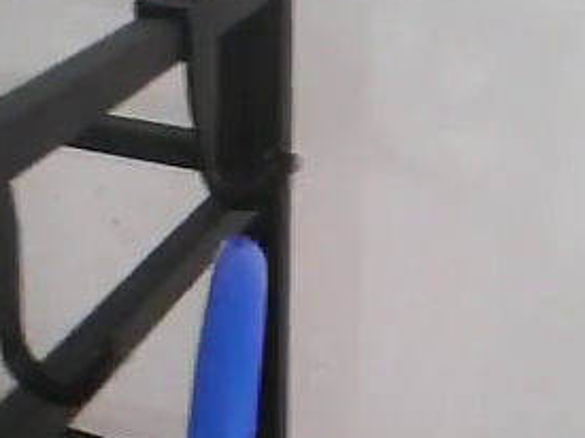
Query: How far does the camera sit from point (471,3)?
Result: Close to 31.9 cm.
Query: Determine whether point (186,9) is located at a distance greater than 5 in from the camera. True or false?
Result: True.
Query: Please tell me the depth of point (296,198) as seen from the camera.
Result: Maybe 36.8 cm.
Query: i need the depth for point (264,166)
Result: It's roughly 30.6 cm from the lens.
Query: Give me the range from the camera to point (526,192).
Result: Approximately 34.0 cm.
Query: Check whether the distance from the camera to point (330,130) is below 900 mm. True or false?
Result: True.
